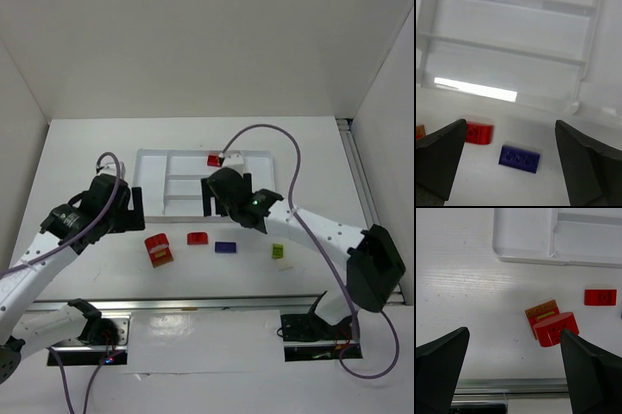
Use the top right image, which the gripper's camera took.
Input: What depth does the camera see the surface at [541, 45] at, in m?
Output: It's 0.272 meters away.
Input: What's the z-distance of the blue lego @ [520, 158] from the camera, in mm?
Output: I'd estimate 276 millimeters.
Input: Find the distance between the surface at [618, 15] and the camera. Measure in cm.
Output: About 26.5 centimeters from the camera.
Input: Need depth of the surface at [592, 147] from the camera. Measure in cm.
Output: That's 8.5 centimeters.
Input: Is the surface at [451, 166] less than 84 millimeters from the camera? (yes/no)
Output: No.
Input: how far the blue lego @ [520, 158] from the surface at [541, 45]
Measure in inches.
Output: It's about 7.4 inches.
